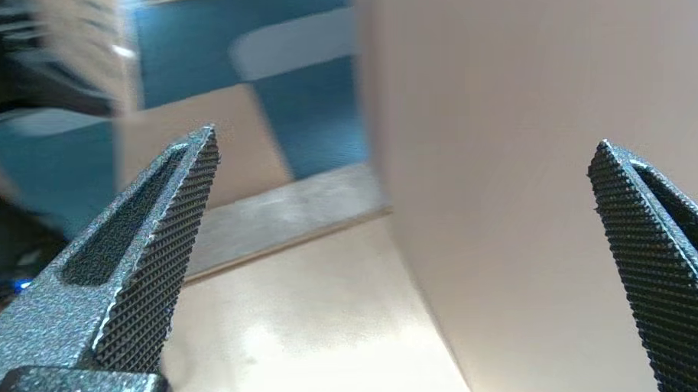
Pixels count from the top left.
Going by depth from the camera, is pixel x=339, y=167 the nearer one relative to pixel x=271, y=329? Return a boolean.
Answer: false
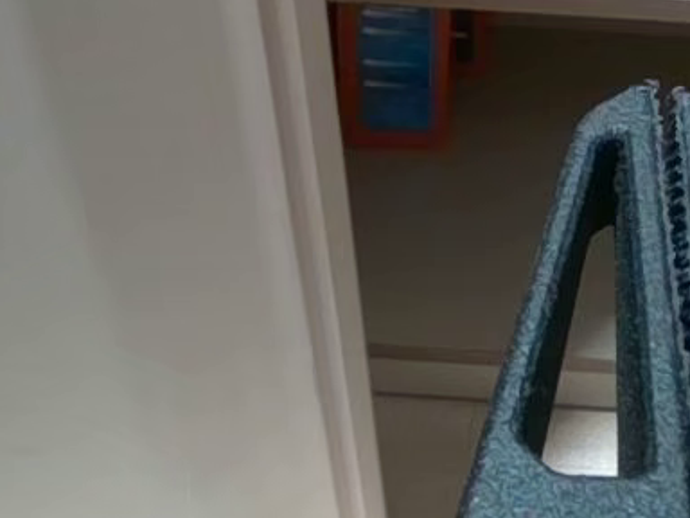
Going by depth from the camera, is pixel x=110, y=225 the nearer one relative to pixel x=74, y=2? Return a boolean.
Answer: false
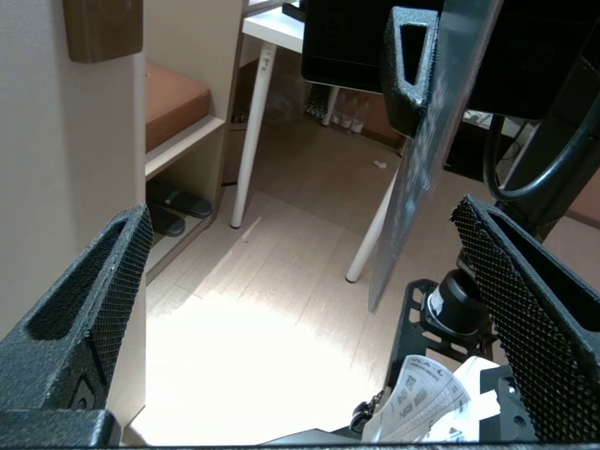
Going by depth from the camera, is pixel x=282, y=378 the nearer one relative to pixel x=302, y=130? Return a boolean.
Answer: true
